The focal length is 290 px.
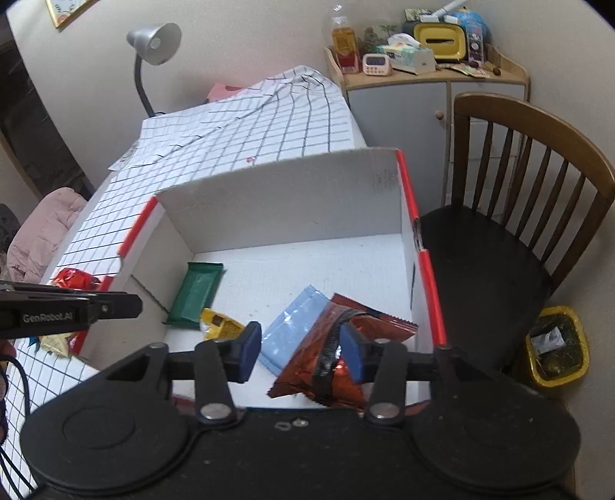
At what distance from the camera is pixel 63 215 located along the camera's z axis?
0.916 m

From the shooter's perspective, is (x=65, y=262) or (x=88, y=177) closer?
(x=65, y=262)

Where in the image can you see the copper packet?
(327, 358)

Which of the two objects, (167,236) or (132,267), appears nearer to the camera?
(132,267)

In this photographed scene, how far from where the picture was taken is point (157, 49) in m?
0.554

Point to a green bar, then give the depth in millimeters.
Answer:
[195, 292], 315 millimeters

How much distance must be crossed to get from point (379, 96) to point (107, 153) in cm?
118.5

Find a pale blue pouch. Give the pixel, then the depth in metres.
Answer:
(292, 327), 0.247 metres

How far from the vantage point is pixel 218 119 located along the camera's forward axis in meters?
0.742

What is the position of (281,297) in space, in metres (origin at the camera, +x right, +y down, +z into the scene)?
(-0.021, 0.036, 0.297)

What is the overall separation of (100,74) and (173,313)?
115.9 cm

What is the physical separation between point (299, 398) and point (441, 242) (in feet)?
1.950

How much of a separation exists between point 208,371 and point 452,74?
0.880 m

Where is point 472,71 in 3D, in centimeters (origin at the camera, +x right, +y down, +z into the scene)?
(47.4, -53.0, 55.8)

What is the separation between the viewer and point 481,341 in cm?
48.4

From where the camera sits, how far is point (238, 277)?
1.076 feet

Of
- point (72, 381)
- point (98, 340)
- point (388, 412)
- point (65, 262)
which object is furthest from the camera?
point (65, 262)

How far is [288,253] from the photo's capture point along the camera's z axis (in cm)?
33.2

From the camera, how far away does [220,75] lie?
2.827ft

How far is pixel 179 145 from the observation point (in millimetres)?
688
